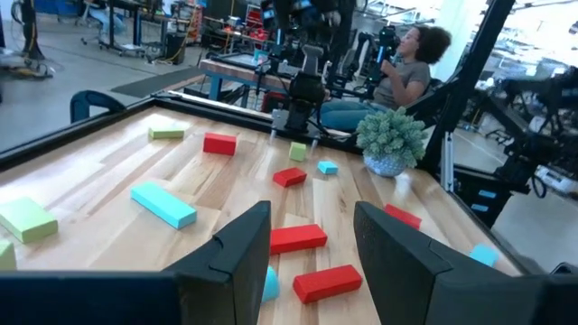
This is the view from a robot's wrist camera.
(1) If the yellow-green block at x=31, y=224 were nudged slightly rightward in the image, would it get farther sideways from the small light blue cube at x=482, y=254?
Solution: no
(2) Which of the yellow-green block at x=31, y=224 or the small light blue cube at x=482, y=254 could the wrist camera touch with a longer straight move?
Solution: the small light blue cube
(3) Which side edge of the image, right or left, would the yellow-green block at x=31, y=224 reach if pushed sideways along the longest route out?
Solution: right
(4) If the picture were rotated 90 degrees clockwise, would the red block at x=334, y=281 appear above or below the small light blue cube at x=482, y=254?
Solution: above
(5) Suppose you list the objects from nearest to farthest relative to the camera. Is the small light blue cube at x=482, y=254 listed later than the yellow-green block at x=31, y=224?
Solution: yes
